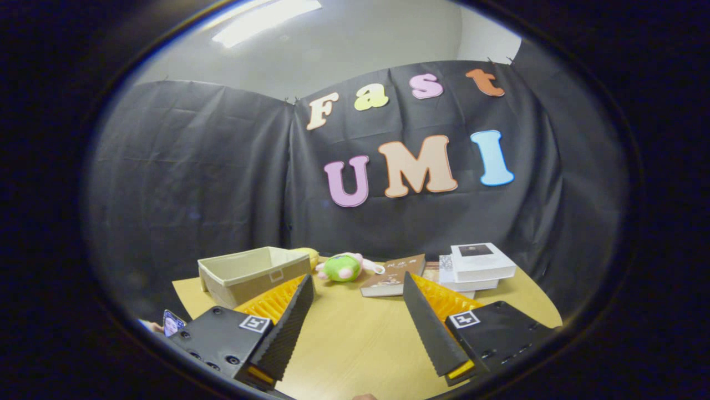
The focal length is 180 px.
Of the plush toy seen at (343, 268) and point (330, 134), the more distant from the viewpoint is point (330, 134).
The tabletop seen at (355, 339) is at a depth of 29 cm.
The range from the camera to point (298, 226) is 124 cm.
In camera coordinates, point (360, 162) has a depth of 105 cm.
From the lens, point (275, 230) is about 117 cm away.
